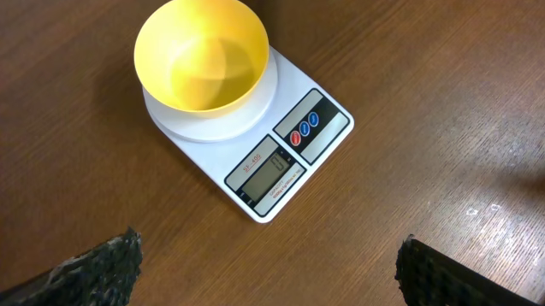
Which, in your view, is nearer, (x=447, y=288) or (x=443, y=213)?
(x=447, y=288)

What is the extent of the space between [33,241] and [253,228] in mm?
230

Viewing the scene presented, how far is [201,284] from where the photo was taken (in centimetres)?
27.8

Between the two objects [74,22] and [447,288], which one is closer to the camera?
[447,288]

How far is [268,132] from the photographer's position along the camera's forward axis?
0.292m

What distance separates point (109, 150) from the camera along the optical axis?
312 mm

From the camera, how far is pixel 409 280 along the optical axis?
0.302 feet

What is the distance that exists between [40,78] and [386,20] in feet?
1.424

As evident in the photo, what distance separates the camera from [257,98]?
0.938 feet

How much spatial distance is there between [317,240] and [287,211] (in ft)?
0.142

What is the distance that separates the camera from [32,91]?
1.083ft

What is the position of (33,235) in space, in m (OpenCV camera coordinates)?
(-0.251, 0.087, 0.290)

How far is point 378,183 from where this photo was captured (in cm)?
30.2

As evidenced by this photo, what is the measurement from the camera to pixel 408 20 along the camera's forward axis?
35.2cm

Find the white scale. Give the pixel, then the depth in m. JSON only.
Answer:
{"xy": [290, 153], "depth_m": 0.291}

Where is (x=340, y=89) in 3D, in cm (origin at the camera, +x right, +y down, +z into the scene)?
(8.1, -7.5, 32.9)

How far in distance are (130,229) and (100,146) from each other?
0.101 meters

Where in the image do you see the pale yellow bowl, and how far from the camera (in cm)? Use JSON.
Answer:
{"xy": [202, 55], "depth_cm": 29.3}

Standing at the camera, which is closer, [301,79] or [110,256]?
[110,256]
